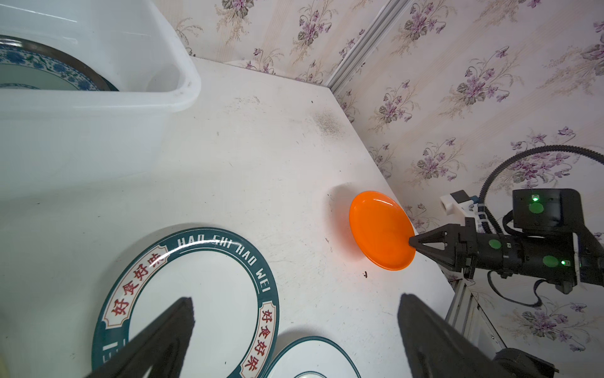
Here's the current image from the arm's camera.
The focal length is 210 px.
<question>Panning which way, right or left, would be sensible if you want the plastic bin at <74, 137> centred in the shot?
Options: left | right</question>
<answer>left</answer>
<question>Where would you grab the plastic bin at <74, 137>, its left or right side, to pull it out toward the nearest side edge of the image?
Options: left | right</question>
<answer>left</answer>
